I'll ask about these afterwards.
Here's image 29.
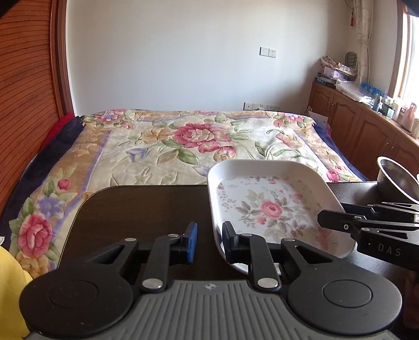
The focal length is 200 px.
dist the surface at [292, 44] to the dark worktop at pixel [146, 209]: 1.951 metres
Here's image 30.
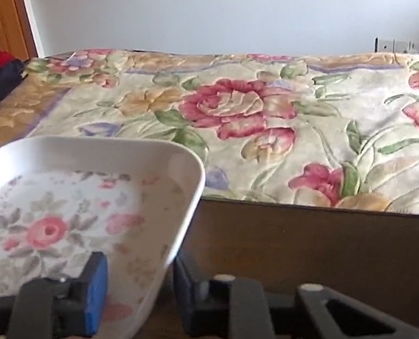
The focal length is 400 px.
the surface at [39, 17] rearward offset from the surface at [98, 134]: 1.042 metres
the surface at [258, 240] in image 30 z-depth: 0.176 metres
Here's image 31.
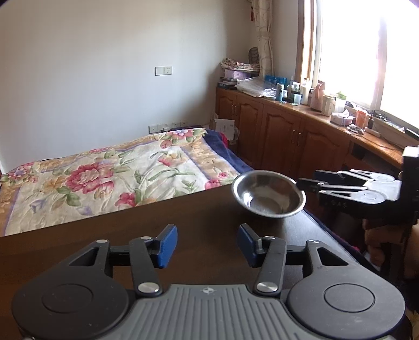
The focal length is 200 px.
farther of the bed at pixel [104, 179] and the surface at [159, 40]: the surface at [159, 40]
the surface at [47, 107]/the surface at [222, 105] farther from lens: the surface at [222, 105]
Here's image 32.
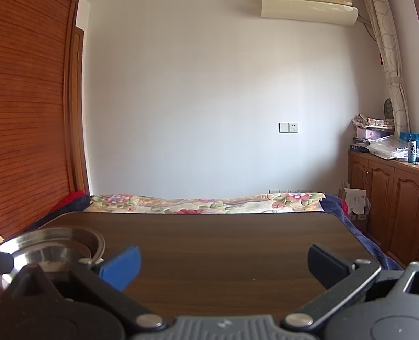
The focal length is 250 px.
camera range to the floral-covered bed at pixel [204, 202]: 1.449 metres
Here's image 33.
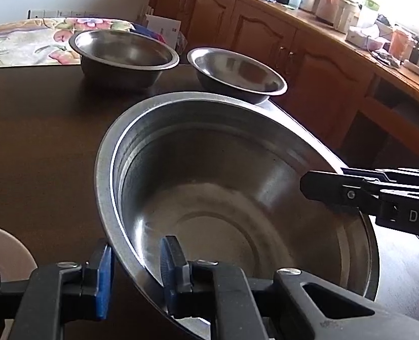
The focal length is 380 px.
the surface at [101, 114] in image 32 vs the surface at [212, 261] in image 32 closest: the surface at [212, 261] in image 32
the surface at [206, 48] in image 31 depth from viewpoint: 1.727 metres
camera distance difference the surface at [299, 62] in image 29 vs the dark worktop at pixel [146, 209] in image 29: 1.312 metres
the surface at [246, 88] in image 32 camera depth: 2.003 metres
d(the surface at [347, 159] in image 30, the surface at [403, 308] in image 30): 0.564 metres
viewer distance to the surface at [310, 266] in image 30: 0.162 metres
